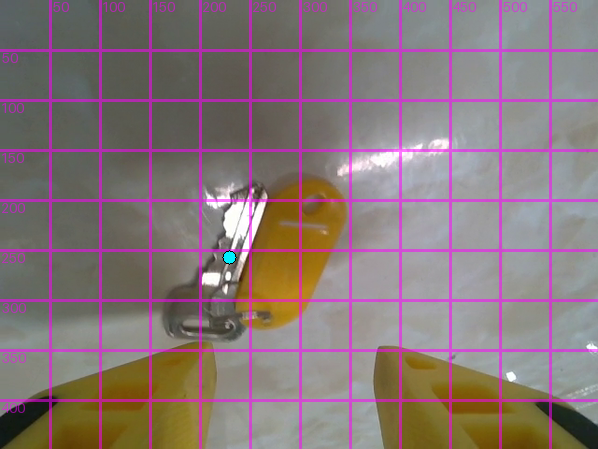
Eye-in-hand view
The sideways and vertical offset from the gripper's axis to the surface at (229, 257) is 2 cm left and 2 cm up.
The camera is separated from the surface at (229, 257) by 10 cm.
